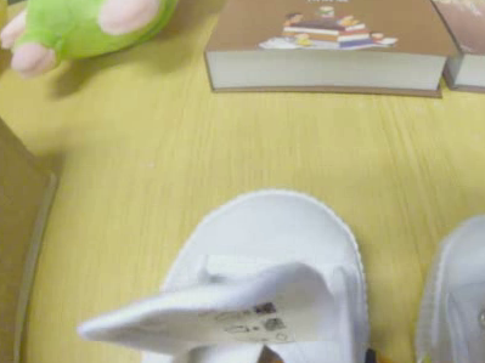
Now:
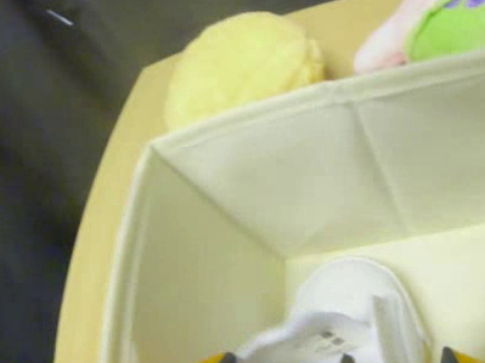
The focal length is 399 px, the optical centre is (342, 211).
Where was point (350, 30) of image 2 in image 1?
hidden
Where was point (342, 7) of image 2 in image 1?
out of view
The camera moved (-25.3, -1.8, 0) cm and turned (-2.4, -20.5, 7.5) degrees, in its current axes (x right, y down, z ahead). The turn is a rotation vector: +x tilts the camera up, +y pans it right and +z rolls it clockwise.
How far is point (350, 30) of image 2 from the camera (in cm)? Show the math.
Same point in image 1: hidden, so can't triangulate
Depth ≈ 45.8 cm
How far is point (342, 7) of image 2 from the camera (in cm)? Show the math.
Same point in image 1: out of view, so can't triangulate
Depth ≈ 49.5 cm
